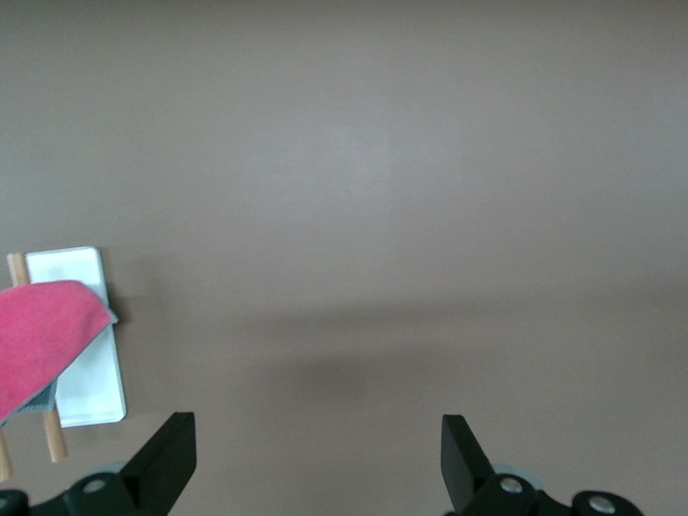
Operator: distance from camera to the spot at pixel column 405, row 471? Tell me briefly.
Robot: Depth: 568 millimetres.
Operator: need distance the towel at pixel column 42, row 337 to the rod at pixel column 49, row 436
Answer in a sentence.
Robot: That's roughly 117 millimetres.
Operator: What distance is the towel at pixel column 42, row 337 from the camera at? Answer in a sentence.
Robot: Its depth is about 458 millimetres.
